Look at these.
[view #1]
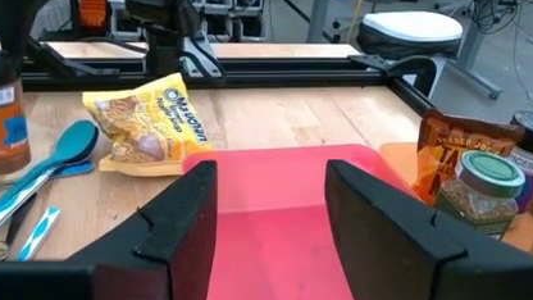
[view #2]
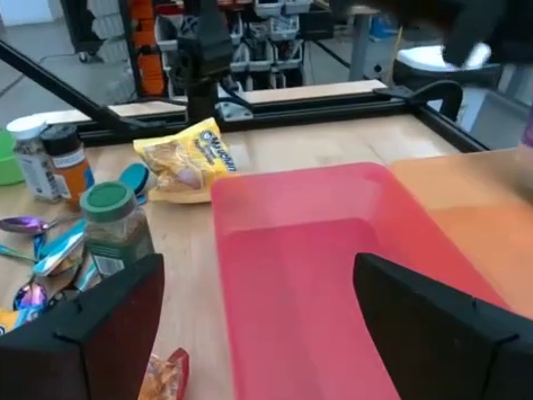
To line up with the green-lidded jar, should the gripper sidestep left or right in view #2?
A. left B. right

A

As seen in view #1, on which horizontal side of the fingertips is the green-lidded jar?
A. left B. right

B

